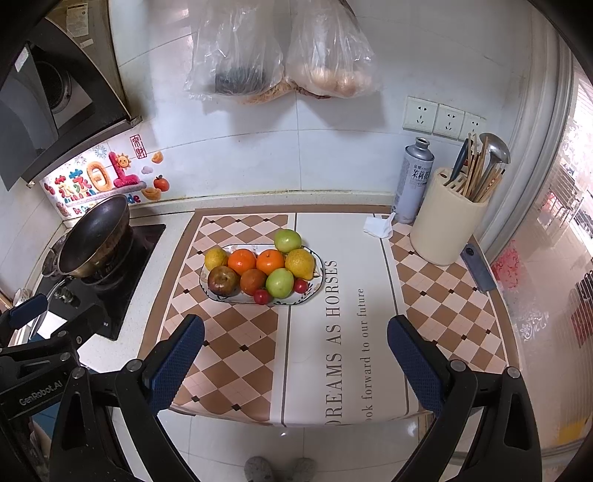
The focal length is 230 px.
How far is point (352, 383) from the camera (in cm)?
35.1
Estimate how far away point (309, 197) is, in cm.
65.0
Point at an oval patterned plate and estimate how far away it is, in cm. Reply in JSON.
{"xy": [315, 287], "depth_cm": 46.0}
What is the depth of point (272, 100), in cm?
44.2
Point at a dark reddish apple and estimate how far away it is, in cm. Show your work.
Pixel: (223, 280)
Edge pixels: (213, 293), (232, 270)
Span in the image = sqrt((232 - 213)^2 + (293 - 270)^2) = 30 px
True span ≈ 6.0 cm
Distance from the camera = focal length * true span / span in the image = 230 * 6.0 / 30 = 46.0 cm
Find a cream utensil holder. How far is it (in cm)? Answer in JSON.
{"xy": [445, 215], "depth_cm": 40.8}
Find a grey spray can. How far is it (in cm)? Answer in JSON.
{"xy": [413, 182], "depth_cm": 49.8}
